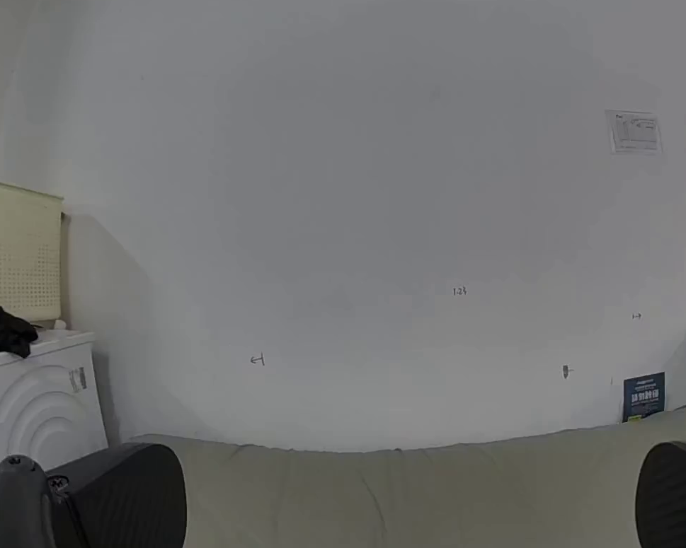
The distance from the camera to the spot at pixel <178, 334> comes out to 1.3m.
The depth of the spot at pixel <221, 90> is 1.3m.
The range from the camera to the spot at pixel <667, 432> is 0.9m.
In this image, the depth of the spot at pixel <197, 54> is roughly 1.3m.
